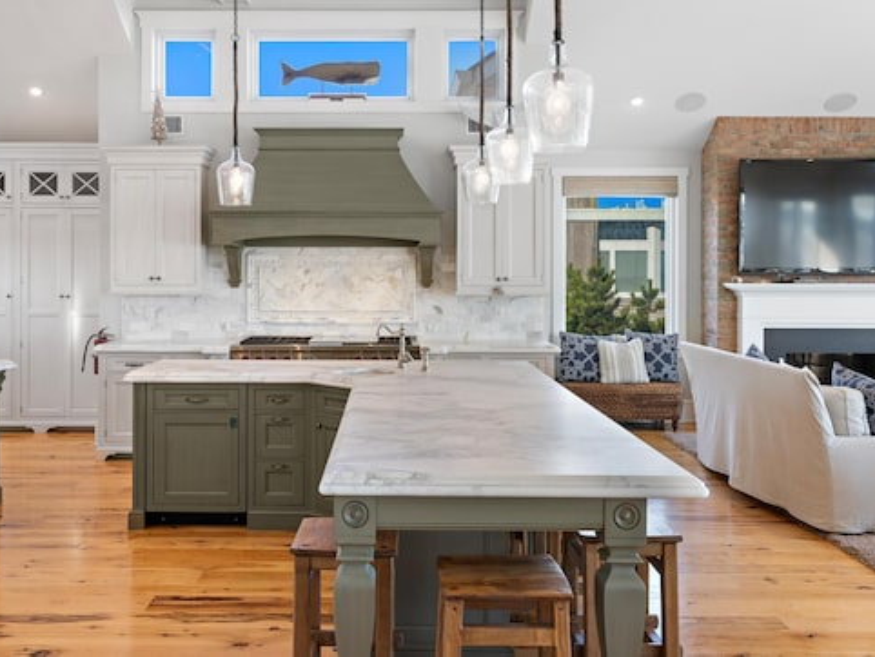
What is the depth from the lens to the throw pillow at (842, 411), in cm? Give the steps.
Opposite edges: (820, 385), (870, 434)
Physical span across the view ≈ 36.7 cm
Apparent span = √((870 - 820)² + (434 - 385)²) = 70 px
Focal length ≈ 810 px
Depth = focal length · physical span / apparent span = 810 · 36.7 / 70 = 424.7 cm
